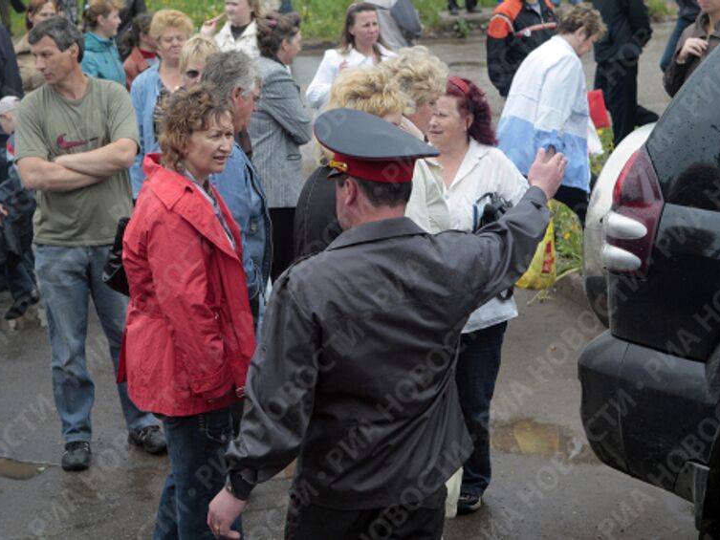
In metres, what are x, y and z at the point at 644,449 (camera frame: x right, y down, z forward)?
(1.00, 0.63, 4.21)

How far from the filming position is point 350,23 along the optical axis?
8.47 meters

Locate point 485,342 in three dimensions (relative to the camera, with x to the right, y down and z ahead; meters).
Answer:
(0.52, 0.30, 4.98)

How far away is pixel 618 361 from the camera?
168 inches

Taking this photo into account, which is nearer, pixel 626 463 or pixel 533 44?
pixel 626 463

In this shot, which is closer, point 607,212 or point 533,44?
point 607,212

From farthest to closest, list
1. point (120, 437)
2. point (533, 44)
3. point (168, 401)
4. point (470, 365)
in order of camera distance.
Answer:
point (533, 44)
point (120, 437)
point (470, 365)
point (168, 401)

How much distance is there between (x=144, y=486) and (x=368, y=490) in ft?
8.44

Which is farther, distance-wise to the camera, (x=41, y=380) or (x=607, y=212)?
(x=41, y=380)

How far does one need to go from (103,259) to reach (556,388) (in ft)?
8.24

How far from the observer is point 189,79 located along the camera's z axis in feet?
20.3

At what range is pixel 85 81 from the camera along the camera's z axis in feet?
19.1

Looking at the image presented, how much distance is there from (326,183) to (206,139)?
1.52 ft

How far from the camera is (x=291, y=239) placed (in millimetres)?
6769

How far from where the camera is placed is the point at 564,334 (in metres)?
7.33

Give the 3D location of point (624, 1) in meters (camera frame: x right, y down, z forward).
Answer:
(2.29, -2.33, 10.40)

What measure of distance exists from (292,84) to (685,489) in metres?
3.44

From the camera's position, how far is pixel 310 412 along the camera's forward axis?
319 cm

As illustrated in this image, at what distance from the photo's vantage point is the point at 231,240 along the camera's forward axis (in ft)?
14.6

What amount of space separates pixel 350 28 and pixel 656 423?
500cm

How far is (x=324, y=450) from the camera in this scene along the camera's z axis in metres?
3.29

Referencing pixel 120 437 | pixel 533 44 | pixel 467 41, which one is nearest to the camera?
pixel 120 437

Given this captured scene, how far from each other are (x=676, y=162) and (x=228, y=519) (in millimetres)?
1990
